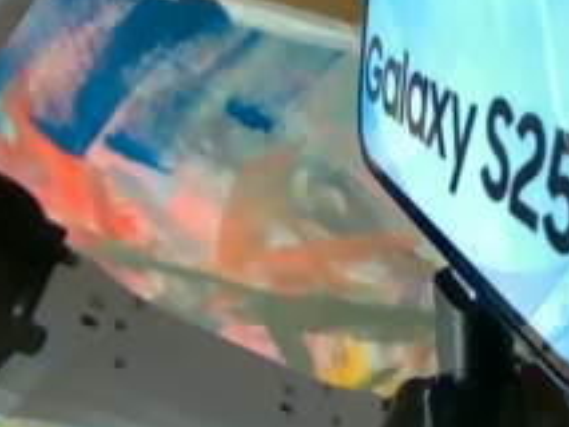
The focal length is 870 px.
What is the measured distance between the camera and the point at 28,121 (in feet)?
3.655

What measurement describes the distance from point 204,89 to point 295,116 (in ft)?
0.358

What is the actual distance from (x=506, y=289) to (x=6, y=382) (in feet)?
1.175

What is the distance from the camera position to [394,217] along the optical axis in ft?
3.683

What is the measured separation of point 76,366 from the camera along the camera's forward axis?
41.9 centimetres

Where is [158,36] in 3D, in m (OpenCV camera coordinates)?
(-0.137, -0.201, 1.002)

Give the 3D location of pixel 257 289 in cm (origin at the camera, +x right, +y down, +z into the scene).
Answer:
(-3.0, 10.2, 124.5)

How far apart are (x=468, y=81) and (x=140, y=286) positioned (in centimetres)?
121.6

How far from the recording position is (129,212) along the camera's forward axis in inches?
46.68

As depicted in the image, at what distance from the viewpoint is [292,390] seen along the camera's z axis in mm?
459

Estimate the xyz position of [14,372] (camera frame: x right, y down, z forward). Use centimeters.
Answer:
(-11.0, 6.5, 40.1)

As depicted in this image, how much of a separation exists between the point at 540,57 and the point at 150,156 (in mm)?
1071

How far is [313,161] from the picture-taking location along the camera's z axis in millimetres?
1081

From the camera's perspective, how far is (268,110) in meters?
1.043

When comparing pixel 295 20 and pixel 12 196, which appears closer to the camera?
pixel 12 196

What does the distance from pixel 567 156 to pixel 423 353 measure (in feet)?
4.105

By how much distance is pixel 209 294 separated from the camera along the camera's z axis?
1.263 m

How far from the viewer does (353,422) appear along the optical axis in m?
0.459
